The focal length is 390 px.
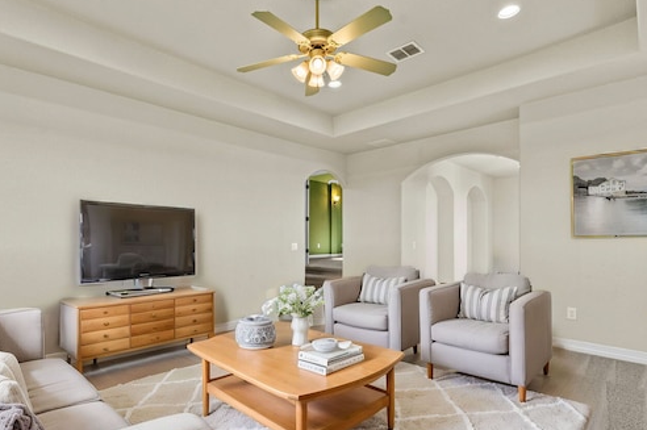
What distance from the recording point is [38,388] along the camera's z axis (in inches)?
74.4

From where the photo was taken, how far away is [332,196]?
972 centimetres

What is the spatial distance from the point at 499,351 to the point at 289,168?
3714 millimetres

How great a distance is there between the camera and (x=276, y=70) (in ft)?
13.1

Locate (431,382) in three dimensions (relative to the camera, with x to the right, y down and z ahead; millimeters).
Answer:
(863, 1349, 3192)

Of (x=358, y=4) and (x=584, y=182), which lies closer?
(x=358, y=4)

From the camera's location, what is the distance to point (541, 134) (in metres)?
4.35

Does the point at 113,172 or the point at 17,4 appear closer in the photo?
the point at 17,4

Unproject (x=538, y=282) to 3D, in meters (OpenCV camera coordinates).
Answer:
(2.27, 0.72, 4.33)

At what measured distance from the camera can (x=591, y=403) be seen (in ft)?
9.36

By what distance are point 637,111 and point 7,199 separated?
567 centimetres

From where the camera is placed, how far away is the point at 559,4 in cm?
302

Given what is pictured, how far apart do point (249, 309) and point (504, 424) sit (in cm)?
335

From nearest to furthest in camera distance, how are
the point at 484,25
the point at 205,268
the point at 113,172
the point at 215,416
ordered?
1. the point at 215,416
2. the point at 484,25
3. the point at 113,172
4. the point at 205,268

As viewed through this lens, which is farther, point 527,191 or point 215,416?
point 527,191

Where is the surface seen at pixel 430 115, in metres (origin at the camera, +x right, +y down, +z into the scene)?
(1.21, -1.13, 4.63)

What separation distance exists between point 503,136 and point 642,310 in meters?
2.30

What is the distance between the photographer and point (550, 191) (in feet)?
14.1

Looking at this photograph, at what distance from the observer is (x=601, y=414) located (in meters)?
2.67

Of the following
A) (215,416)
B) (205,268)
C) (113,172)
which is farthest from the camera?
(205,268)

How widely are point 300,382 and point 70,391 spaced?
116cm

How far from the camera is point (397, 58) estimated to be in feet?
12.5

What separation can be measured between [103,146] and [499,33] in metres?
3.76
